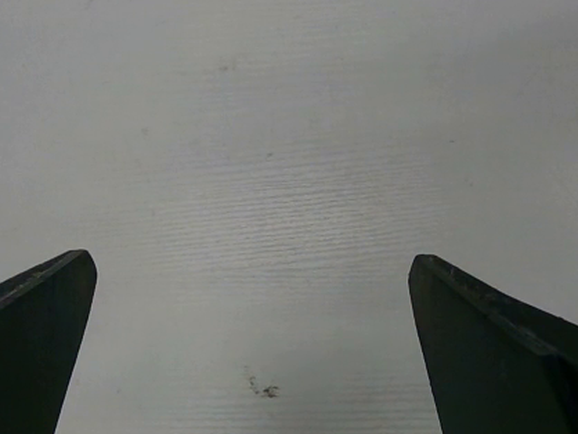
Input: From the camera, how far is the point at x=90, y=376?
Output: 0.299 metres
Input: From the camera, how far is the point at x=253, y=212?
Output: 0.305 metres
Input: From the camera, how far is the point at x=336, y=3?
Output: 0.319 metres
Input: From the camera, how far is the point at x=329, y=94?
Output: 0.311 metres
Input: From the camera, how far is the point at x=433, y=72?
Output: 0.309 metres
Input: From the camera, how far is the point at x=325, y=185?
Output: 0.304 metres
